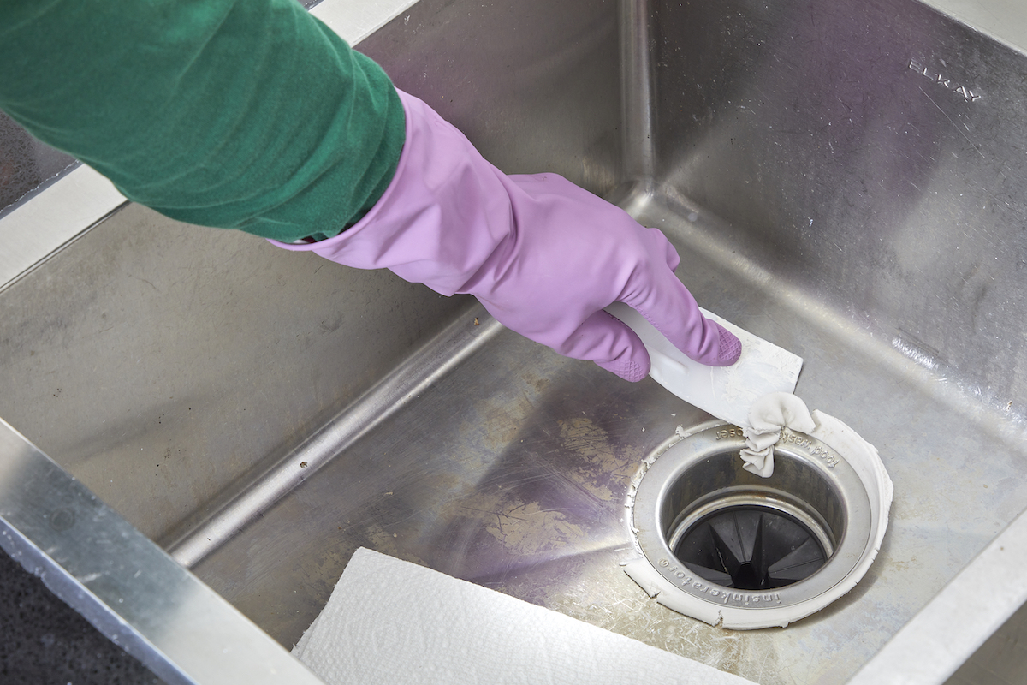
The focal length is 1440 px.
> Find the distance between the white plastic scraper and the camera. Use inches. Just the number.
27.6
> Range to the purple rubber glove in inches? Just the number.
24.6
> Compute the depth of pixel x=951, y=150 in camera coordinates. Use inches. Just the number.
25.2
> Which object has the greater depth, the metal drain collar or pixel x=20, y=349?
metal drain collar
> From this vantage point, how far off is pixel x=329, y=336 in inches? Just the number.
27.4
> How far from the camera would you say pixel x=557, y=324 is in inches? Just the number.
25.3
